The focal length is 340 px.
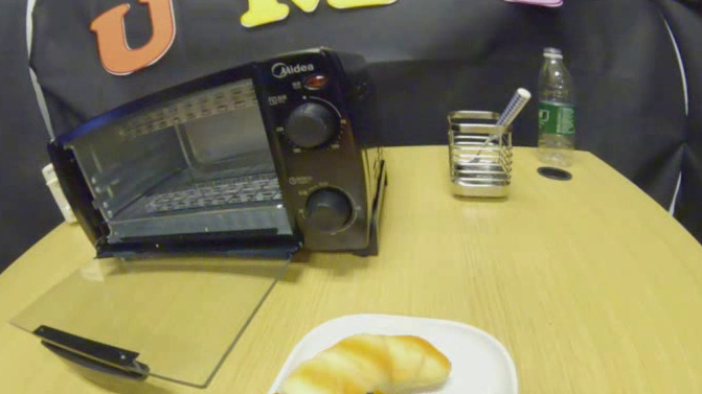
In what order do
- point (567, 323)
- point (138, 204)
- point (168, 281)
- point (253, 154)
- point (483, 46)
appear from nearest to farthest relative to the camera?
point (567, 323), point (168, 281), point (138, 204), point (253, 154), point (483, 46)

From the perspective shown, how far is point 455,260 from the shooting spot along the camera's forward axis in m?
0.290

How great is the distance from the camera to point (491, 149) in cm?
40.5

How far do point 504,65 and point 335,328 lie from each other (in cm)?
68.7

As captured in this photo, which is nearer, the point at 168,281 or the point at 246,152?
the point at 168,281

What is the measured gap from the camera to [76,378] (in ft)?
0.565

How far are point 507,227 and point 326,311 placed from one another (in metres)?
0.222

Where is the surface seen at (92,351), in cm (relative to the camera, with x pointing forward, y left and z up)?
(14.9, 17.2, -10.6)

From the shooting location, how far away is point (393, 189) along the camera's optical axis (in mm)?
457

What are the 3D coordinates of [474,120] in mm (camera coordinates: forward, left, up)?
(411, -160, 120)

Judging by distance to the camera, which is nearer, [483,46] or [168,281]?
[168,281]

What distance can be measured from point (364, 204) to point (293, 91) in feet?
0.388

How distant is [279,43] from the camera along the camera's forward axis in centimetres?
67.4

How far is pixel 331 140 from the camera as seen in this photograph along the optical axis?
0.823 ft

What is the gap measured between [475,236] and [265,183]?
0.227 metres

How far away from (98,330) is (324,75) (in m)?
0.326

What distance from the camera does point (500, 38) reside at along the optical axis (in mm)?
589

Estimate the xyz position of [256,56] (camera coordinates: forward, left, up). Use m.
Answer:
(0.691, 0.201, 0.378)

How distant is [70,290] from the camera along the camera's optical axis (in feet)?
0.990

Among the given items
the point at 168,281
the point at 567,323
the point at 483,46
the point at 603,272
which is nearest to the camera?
the point at 567,323

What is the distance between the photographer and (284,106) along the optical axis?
0.238 metres

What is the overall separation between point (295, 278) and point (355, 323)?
0.095 meters
